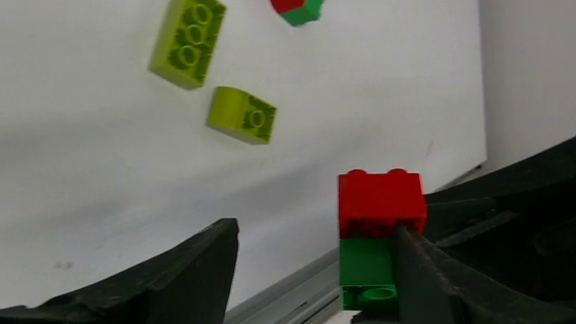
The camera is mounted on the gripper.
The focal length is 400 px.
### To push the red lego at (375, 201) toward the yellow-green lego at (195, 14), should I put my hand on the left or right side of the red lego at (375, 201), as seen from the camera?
right

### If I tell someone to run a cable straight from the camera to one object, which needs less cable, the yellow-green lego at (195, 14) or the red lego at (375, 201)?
the red lego

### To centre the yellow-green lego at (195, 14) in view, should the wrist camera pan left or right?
left

